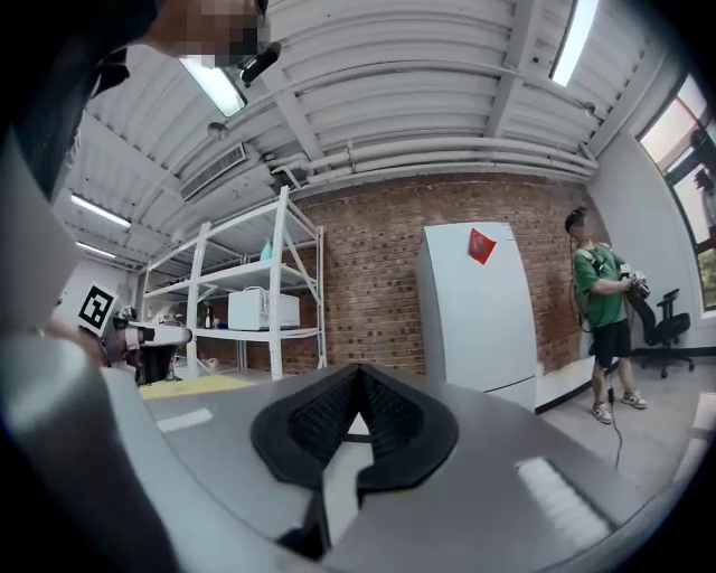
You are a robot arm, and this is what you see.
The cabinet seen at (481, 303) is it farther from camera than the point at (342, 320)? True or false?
false
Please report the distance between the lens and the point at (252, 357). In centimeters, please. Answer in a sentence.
In this image, the depth of the point at (252, 357) is roughly 152 cm.
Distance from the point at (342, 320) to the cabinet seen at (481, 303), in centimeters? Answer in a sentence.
The vector from the cabinet seen at (481, 303) to the point at (342, 320) has a length of 107 cm.
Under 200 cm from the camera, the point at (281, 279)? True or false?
true
